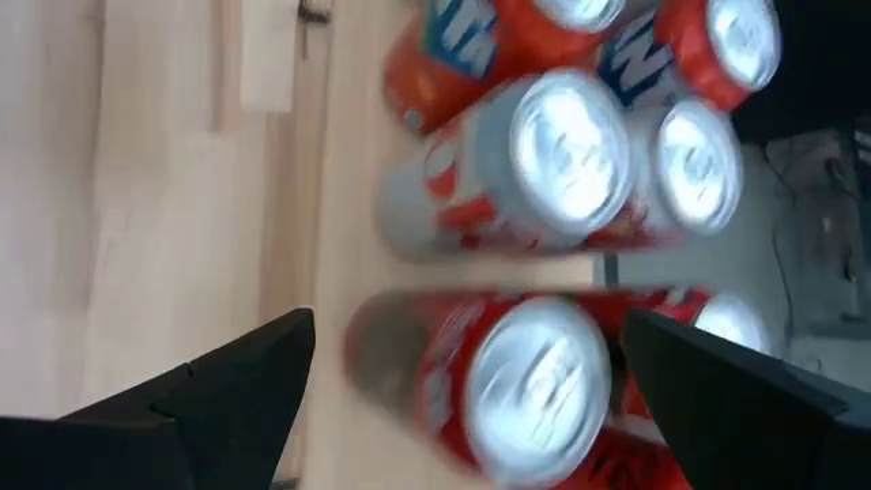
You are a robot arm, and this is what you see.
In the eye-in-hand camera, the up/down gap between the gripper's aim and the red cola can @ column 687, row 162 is 2.5 centimetres up.
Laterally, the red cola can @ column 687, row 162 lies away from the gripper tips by 9.5 centimetres right.
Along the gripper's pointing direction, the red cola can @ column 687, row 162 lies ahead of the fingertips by 8.8 centimetres.
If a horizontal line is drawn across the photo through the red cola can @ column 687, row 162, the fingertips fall below it.
